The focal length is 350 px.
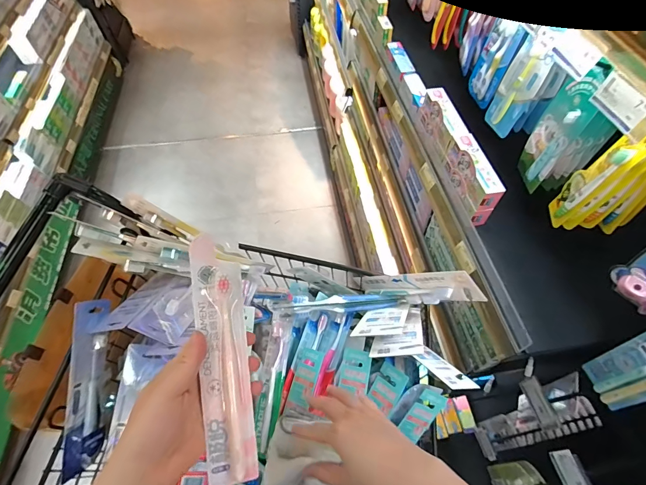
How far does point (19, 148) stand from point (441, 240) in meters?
1.898

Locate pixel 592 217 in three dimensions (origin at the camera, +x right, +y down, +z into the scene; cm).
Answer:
(41.5, -3.8, 53.9)

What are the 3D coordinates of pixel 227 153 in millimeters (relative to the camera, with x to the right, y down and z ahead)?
(-638, -595, 2322)

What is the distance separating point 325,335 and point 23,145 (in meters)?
1.830

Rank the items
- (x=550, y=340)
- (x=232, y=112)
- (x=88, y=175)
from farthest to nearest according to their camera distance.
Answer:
(x=232, y=112), (x=88, y=175), (x=550, y=340)

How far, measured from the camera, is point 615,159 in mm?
439

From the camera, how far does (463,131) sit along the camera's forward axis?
71.3 cm

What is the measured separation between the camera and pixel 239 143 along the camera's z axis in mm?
2375

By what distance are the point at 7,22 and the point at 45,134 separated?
0.539 meters

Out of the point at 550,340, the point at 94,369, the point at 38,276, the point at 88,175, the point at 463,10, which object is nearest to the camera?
the point at 94,369

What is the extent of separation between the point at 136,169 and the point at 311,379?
2.120m

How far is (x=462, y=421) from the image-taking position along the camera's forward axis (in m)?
0.998

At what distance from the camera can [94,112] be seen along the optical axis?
2241 mm

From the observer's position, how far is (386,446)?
0.341 m

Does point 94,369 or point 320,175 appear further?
point 320,175

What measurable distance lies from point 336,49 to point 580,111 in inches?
61.47

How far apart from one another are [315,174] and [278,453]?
179.5cm

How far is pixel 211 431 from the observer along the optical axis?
32.0 centimetres

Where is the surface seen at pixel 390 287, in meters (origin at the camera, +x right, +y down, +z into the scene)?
(0.123, 0.082, 0.629)

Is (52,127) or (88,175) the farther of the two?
(88,175)

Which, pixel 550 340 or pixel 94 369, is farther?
pixel 550 340

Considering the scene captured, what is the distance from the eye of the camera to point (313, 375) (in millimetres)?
532

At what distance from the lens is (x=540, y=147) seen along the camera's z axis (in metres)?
0.592
